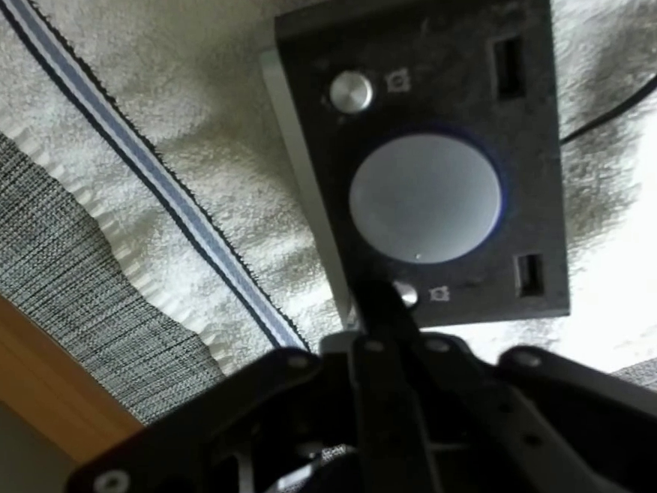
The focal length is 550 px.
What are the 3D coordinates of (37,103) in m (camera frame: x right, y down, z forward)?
(-0.121, -0.059, 0.220)

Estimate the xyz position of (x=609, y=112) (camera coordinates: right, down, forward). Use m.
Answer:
(0.094, -0.045, 0.195)

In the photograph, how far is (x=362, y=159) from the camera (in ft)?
0.480

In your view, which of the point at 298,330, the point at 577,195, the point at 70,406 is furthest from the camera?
the point at 70,406

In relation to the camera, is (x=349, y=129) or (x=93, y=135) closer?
(x=349, y=129)

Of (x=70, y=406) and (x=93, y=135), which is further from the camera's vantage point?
(x=70, y=406)

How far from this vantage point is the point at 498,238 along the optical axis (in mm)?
154

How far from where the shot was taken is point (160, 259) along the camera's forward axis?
247 millimetres

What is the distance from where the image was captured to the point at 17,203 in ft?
0.843

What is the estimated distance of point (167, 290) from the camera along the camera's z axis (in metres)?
0.257

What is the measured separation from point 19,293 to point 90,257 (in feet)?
0.183

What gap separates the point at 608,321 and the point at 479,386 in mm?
159

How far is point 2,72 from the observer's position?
0.703 feet

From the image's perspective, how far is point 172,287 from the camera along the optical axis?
0.257m

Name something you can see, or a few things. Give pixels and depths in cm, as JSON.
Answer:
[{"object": "large round pale disc", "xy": [426, 197], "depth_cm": 14.6}, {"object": "small silver button", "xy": [352, 91], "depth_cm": 13.7}]

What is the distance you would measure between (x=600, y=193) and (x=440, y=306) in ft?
0.279

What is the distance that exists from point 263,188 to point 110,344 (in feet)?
0.463

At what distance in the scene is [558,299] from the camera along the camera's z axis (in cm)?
16.3
